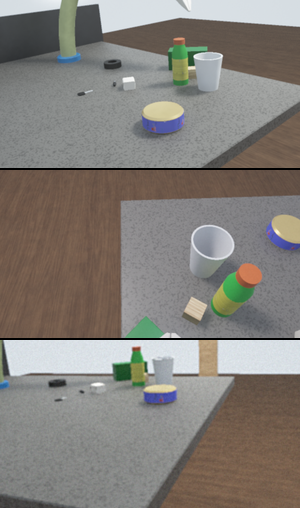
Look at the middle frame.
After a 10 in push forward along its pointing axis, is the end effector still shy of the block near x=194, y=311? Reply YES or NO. NO
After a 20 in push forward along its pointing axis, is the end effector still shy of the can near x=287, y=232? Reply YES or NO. NO
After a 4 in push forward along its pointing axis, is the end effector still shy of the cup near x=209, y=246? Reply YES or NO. YES
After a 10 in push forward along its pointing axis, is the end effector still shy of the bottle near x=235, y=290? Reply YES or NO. NO
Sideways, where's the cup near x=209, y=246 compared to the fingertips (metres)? 0.073 m right
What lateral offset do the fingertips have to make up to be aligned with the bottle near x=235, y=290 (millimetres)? 87 mm right
